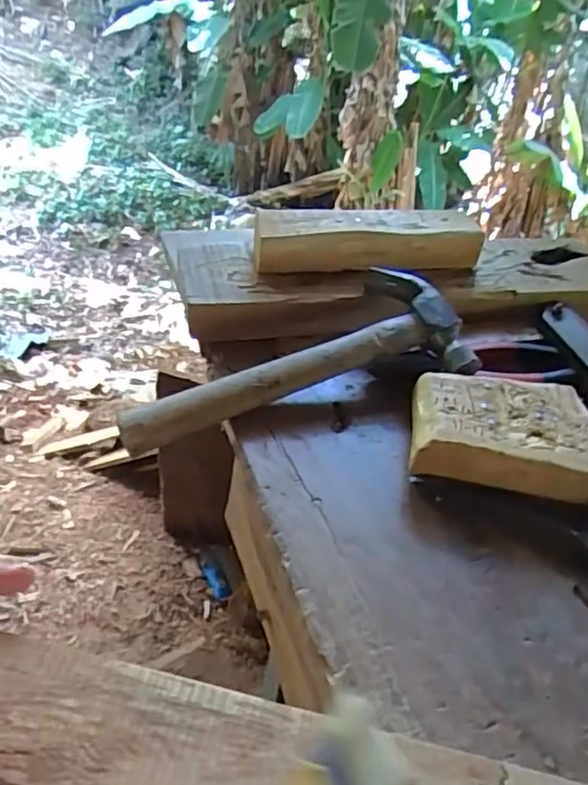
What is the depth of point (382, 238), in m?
0.558
